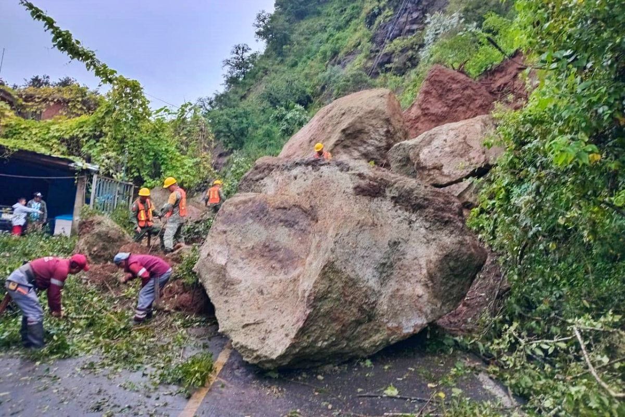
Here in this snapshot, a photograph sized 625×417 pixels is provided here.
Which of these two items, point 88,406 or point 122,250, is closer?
point 88,406

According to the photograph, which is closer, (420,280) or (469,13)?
(420,280)

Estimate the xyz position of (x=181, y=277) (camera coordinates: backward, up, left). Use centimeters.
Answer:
(-791, -114, 218)

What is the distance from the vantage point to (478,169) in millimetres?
9320

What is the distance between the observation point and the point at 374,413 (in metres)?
4.70

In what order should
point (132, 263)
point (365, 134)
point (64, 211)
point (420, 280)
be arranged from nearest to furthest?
1. point (420, 280)
2. point (132, 263)
3. point (365, 134)
4. point (64, 211)

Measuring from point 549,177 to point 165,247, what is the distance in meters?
7.90

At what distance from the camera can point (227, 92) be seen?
3123 cm

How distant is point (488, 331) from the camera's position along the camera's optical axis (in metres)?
6.19

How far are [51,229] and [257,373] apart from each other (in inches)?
435

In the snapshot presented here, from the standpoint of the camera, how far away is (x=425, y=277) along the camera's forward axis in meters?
5.80

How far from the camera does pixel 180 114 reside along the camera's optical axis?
690 inches

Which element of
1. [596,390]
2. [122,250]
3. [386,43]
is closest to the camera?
[596,390]

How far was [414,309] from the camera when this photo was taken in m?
5.68

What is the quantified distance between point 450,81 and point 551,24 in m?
8.15

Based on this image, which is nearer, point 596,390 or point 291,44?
point 596,390

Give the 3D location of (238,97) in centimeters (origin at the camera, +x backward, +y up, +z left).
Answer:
(-3073, 717, 476)

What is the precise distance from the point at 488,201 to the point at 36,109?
16800 mm

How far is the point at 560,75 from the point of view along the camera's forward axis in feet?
15.7

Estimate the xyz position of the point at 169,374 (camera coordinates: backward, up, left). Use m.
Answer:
(-5.39, -1.88, 1.62)

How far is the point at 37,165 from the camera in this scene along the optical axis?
14516 millimetres

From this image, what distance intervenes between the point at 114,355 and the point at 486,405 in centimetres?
440

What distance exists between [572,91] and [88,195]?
13.3m
